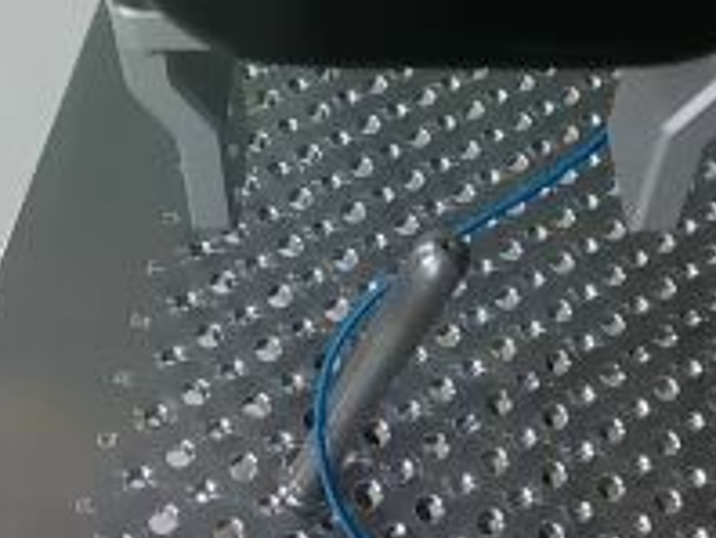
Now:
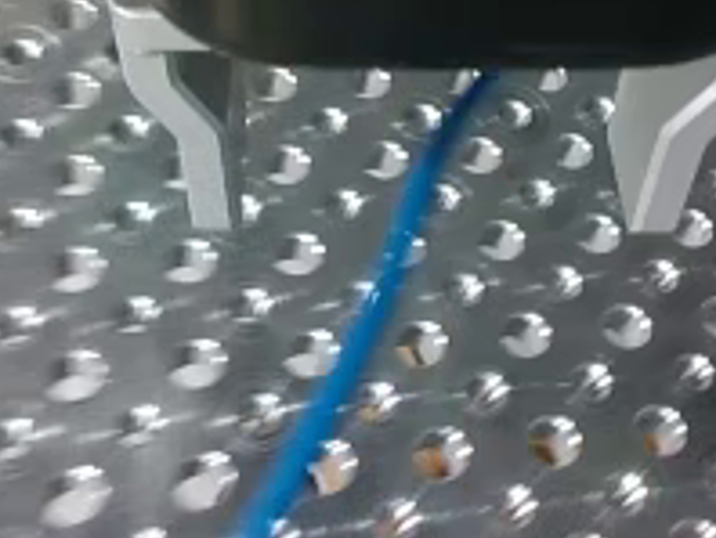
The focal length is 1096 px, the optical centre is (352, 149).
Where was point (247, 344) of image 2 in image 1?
[435, 178]
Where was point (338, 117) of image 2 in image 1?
[503, 94]
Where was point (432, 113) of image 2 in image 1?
[550, 107]
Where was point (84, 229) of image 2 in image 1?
[375, 108]
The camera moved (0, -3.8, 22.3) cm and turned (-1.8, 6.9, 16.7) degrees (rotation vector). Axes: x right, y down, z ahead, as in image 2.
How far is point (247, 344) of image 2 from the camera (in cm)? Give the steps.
Match in image 1: (435, 178)
Lens distortion: small
Without the rotation = (435, 178) rotated by (1.8, -6.9, -16.7) degrees = (305, 138)
Parallax in y = 138 − 344 = -206 px
Pixels from centre = 138 − 149 = -11 px
Depth = (focal length × move down − pixels from centre × move ahead) / parallax = (1096 × (-3.8) − (-11) × 22.3) / (-206) = (-4164.8 − (-245.3)) / (-206) = -3919.5 / (-206) = 19.0 cm
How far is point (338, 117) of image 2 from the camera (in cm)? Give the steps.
Match in image 1: (503, 94)
Lens distortion: small
Without the rotation = (503, 94) rotated by (1.8, -6.9, -16.7) degrees = (345, 39)
Parallax in y = 39 − 117 = -78 px
Pixels from centre = 39 − 149 = -110 px
Depth = (focal length × move down − pixels from centre × move ahead) / parallax = (1096 × (-3.8) − (-110) × 22.3) / (-78) = (-4164.8 − (-2453)) / (-78) = -1711.8 / (-78) = 21.9 cm
